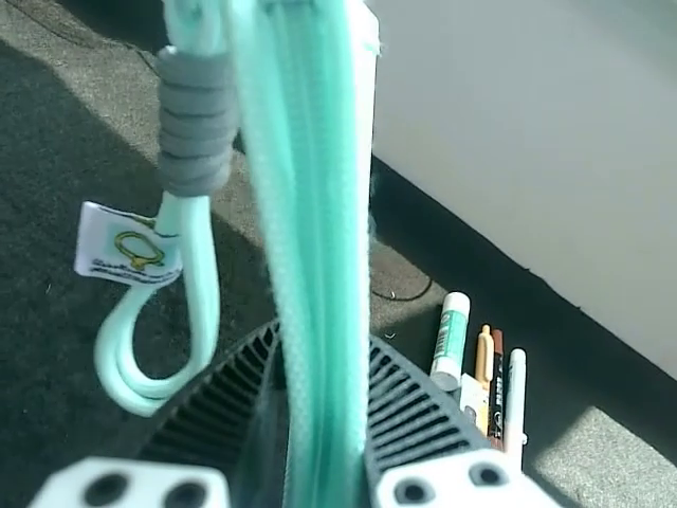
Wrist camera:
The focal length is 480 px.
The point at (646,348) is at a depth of 18.9in.
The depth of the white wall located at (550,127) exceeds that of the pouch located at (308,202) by 12.7in.
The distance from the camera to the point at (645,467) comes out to 15.3in.
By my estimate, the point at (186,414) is 3.6in from the camera.
